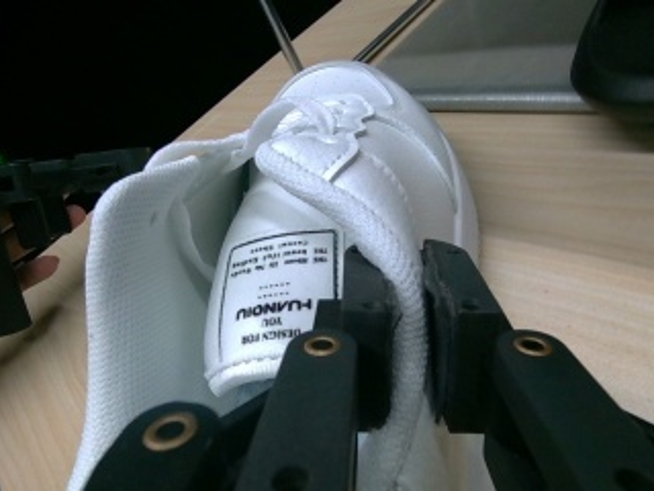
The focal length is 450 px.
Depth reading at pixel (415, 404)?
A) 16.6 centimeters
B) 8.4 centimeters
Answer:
B) 8.4 centimeters
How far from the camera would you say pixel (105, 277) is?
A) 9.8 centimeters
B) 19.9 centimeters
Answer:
A) 9.8 centimeters
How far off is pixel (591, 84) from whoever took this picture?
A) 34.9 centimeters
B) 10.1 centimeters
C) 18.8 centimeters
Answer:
C) 18.8 centimeters
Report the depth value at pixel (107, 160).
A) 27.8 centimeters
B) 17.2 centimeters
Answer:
A) 27.8 centimeters
